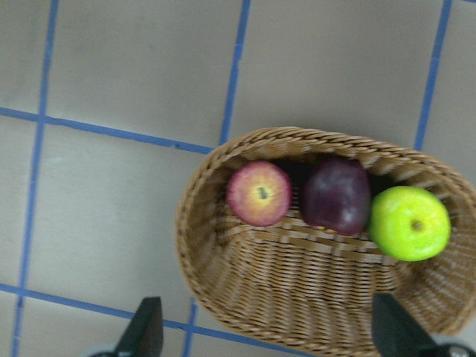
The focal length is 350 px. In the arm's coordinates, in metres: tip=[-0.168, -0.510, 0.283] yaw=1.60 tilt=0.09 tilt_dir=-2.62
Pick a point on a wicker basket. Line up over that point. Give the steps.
Wicker basket: at (290, 284)
Spot straight below the gripper: (260, 227)
Gap right in the picture ~ 0.036 m
Gap up in the picture ~ -0.081 m
Picture right, in the arm's axes = (cos(yaw), sin(yaw)) = (cos(1.60), sin(1.60)) = (-0.029, 1.000)
Picture up, in the arm's axes = (-sin(yaw), cos(yaw)) = (-1.000, -0.029)
Move = gap right * picture right + gap up * picture up = 0.036 * (-0.029, 1.000) + (-0.081) * (-1.000, -0.029) = (0.080, 0.038) m
Goal = tip + move = (-0.168, -0.510) + (0.080, 0.038) = (-0.088, -0.472) m
Length of the move = sqrt(0.080**2 + 0.038**2) = 0.089 m
Lined up already (within 0.02 m)? 0.089 >= 0.02, so no
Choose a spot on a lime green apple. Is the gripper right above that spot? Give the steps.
Lime green apple: at (409, 224)
Spot straight below the gripper: (260, 227)
Gap right in the picture ~ 0.151 m
Gap up in the picture ~ 0.003 m
Picture right, in the arm's axes = (cos(yaw), sin(yaw)) = (cos(1.60), sin(1.60)) = (-0.029, 1.000)
Picture up, in the arm's axes = (-sin(yaw), cos(yaw)) = (-1.000, -0.029)
Move = gap right * picture right + gap up * picture up = 0.151 * (-0.029, 1.000) + 0.003 * (-1.000, -0.029) = (-0.007, 0.151) m
Goal = tip + move = (-0.168, -0.510) + (-0.007, 0.151) = (-0.175, -0.359) m
Length of the move = sqrt((-0.007)**2 + 0.151**2) = 0.151 m
Lined up (within 0.02 m)? 0.151 >= 0.02, so no
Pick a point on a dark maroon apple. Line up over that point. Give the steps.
Dark maroon apple: at (336, 190)
Spot straight below the gripper: (260, 227)
Gap right in the picture ~ 0.078 m
Gap up in the picture ~ 0.040 m
Picture right, in the arm's axes = (cos(yaw), sin(yaw)) = (cos(1.60), sin(1.60)) = (-0.029, 1.000)
Picture up, in the arm's axes = (-sin(yaw), cos(yaw)) = (-1.000, -0.029)
Move = gap right * picture right + gap up * picture up = 0.078 * (-0.029, 1.000) + 0.040 * (-1.000, -0.029) = (-0.042, 0.077) m
Goal = tip + move = (-0.168, -0.510) + (-0.042, 0.077) = (-0.210, -0.433) m
Length of the move = sqrt((-0.042)**2 + 0.077**2) = 0.088 m
Lined up already (within 0.02 m)? 0.088 >= 0.02, so no
